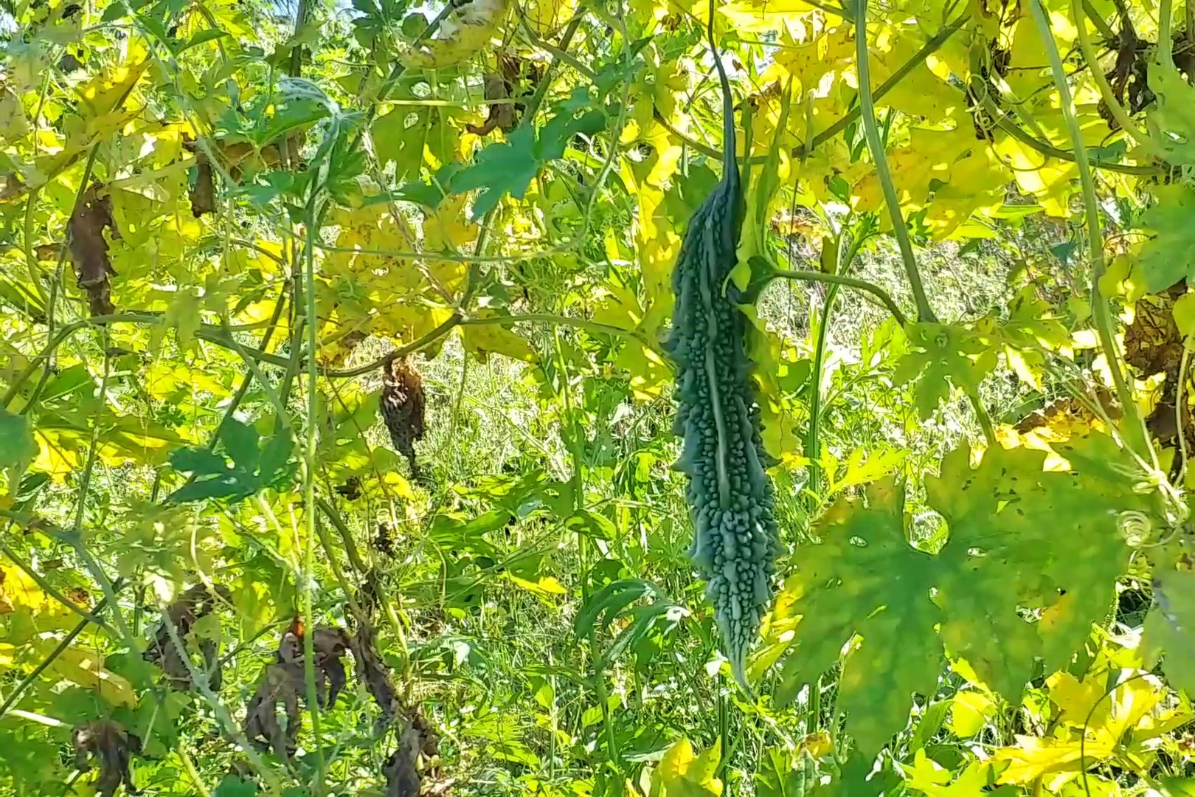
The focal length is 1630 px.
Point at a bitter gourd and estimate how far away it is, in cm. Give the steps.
Position in the image: (720, 409)
Edge pixels: (708, 23), (743, 681)
Size in the image = √((743 − 708)² + (681 − 23)²) = 659 px
Real size ≈ 28.0 cm
Depth = focal length × real size ÷ size in the image = 1630 × 28.0 ÷ 659 = 69.3 cm
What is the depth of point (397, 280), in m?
0.954
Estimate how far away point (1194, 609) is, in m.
0.625
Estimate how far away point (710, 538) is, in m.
0.692
